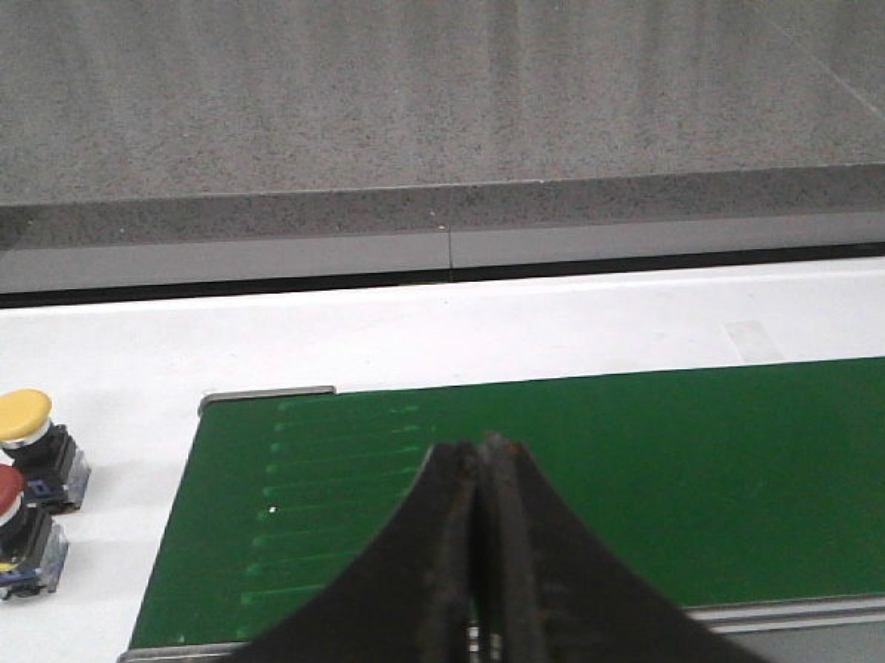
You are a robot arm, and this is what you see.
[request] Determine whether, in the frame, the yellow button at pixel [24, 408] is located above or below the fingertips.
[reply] above
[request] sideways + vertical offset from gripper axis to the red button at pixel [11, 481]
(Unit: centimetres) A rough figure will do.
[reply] left 24 cm, down 14 cm
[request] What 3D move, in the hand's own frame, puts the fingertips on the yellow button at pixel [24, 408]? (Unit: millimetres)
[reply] left 252 mm, down 119 mm, forward 282 mm
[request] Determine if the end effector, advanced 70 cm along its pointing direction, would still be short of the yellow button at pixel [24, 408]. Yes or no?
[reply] no
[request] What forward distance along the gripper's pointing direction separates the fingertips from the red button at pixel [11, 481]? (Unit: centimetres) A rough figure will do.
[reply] approx. 23 cm
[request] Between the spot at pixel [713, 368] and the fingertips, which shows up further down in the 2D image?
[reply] the fingertips
